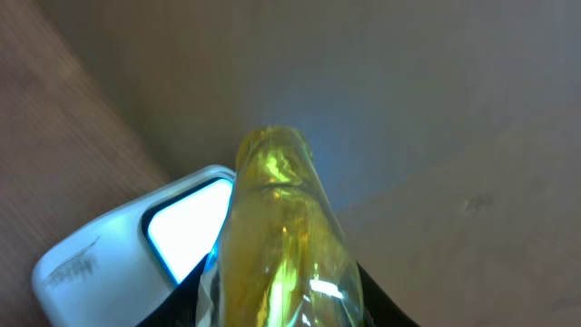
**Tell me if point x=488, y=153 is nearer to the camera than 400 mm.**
Yep.

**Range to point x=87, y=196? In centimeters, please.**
Close to 22 cm.

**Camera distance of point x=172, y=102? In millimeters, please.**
Somewhere near 282 mm.

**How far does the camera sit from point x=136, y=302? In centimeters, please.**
I'd say 16 cm.

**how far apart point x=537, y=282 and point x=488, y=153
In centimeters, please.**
I'd say 10 cm.

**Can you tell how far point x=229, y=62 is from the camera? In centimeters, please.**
It's about 25 cm away.

